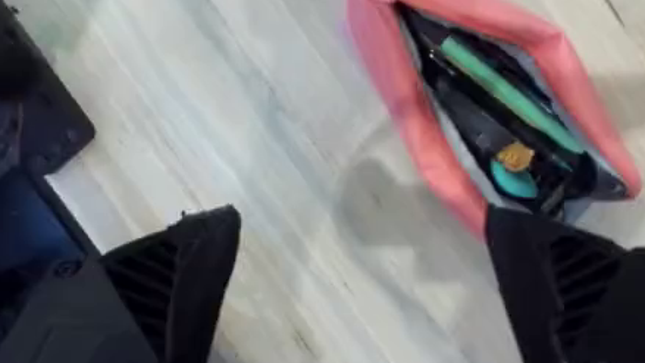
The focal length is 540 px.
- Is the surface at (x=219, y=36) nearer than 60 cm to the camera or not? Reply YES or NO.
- YES
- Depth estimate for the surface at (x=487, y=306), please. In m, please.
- ~0.407 m
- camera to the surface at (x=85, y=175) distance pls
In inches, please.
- ~19.0 in
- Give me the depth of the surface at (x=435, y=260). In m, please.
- ~0.411 m
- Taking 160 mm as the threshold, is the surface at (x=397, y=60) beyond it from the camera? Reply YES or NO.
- YES
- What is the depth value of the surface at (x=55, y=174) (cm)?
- ~49.1 cm
